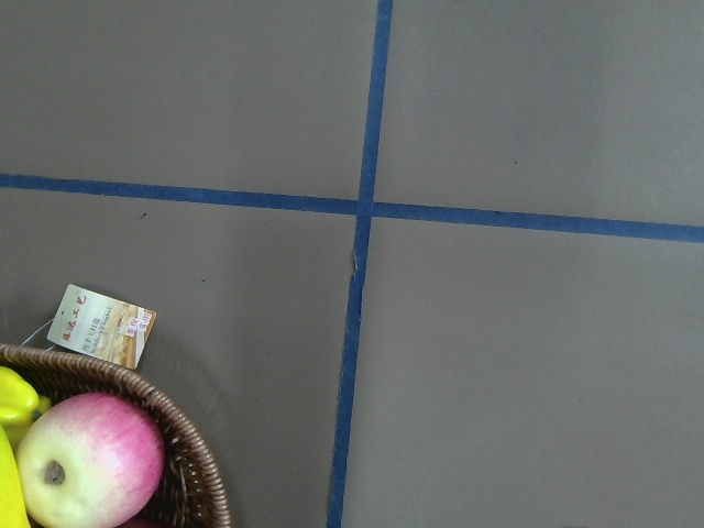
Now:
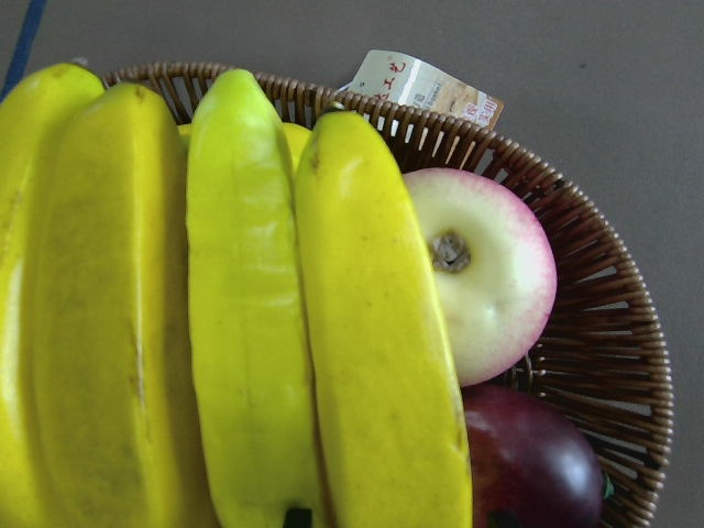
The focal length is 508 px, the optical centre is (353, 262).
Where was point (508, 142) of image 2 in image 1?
[119, 370]
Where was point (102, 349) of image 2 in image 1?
out of view
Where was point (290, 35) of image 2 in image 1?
[17, 278]
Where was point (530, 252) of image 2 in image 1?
[99, 465]
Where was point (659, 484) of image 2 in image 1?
out of view
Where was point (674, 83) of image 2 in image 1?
[261, 285]
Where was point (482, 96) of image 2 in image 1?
[141, 310]
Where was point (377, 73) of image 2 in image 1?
[70, 304]
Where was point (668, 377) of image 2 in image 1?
[223, 509]
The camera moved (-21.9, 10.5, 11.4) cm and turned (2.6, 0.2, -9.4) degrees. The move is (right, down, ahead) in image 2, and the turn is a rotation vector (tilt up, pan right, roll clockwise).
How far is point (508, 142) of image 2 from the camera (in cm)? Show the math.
In image 1: (119, 370)
Lens distortion: small
Corrected for the turn = (119, 370) rotated by (-2.6, -0.2, 9.4) degrees = (98, 354)
Shift in x = 98 − 508 = -410 px
Pixels from centre = 98 − 353 = -255 px
Depth = (focal length × move right − pixels from centre × move ahead) ÷ shift = (508 × (-21.9) − (-255) × 11.4) ÷ (-410) = (-11125.2 − (-2907)) ÷ (-410) = -8218.2 ÷ (-410) = 20.0 cm
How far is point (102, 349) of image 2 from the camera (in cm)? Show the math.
In image 1: out of view, so can't triangulate
Depth by eye ≈ 13.9 cm
